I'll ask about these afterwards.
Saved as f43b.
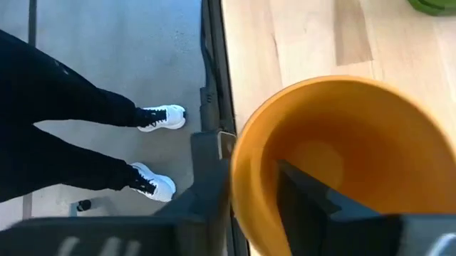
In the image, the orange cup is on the right.
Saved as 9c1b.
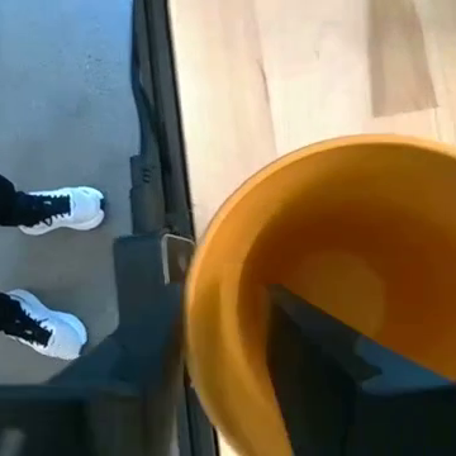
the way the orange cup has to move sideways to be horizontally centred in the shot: left.
